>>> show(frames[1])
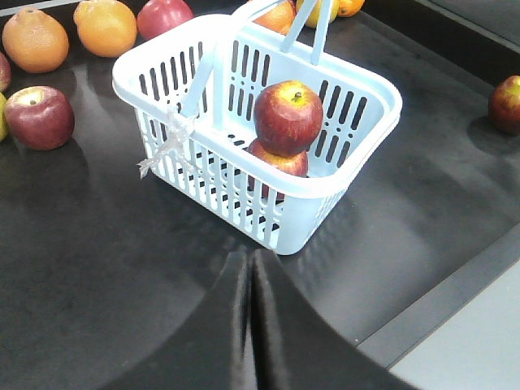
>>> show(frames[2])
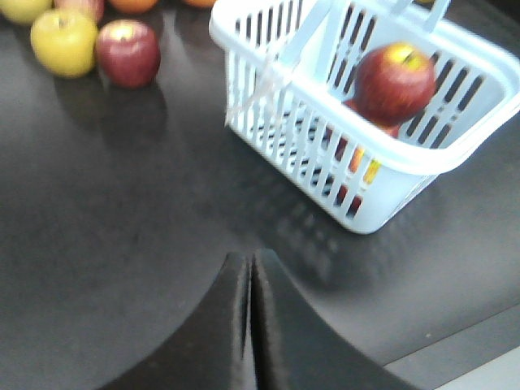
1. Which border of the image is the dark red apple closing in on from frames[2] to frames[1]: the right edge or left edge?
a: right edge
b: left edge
b
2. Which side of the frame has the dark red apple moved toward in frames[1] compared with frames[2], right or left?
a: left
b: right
a
